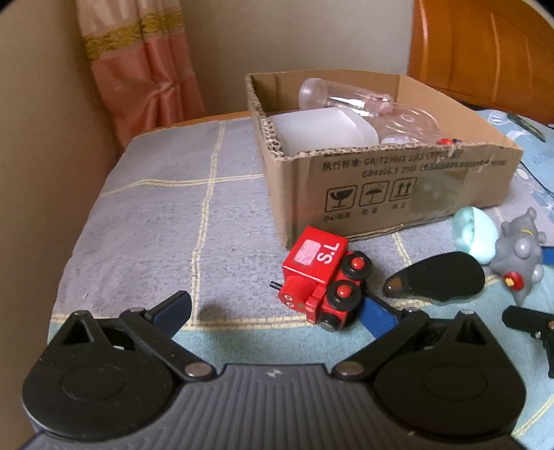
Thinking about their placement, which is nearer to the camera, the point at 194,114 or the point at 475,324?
the point at 475,324

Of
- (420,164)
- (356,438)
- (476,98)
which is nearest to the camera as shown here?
(356,438)

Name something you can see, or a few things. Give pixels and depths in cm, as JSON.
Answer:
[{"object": "bedspread", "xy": [156, 215], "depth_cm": 21.5}, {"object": "pink curtain", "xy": [145, 62], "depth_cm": 41.1}, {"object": "white tub", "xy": [322, 132], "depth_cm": 19.3}, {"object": "cardboard box", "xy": [398, 187], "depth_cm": 15.8}, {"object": "red toy train", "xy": [322, 277], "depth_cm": 13.0}]

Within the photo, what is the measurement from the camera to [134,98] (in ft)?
1.55

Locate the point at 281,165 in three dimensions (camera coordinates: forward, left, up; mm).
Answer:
(131, -4, 35)

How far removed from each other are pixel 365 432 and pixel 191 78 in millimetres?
731

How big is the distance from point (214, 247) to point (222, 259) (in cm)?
1.4

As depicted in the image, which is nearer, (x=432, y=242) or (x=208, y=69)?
(x=432, y=242)

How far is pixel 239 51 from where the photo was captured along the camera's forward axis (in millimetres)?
680

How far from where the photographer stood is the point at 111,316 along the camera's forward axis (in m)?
0.15

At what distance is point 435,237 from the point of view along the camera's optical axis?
187 millimetres

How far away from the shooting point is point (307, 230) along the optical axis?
5.95 inches

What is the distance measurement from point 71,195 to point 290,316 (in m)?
0.51

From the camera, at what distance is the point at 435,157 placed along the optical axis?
14.5 cm

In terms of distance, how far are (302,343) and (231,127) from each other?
0.29 m

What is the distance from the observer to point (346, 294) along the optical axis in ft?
0.41

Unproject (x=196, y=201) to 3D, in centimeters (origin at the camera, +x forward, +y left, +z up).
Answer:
(22.7, 7.0, 2.8)

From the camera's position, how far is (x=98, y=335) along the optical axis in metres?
0.06
